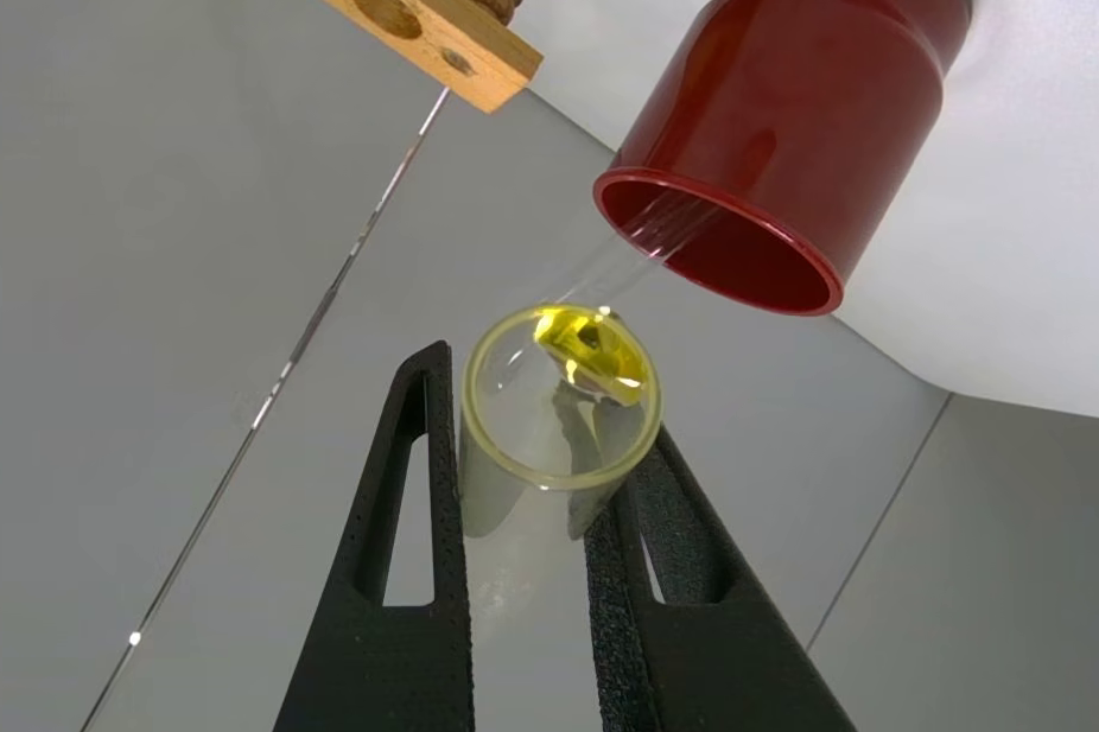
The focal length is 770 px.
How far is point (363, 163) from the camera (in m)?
0.413
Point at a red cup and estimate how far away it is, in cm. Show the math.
Position in the image: (782, 126)
Opposite edges: (677, 51), (907, 171)
Size in the image = √((907 − 677)² + (171 − 51)²) = 259 px
Physical size ≈ 7.5 cm
Depth = focal length × physical size ÷ size in the image = 770 × 7.5 ÷ 259 = 22.3 cm
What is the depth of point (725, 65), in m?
0.218
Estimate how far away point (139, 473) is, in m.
0.414
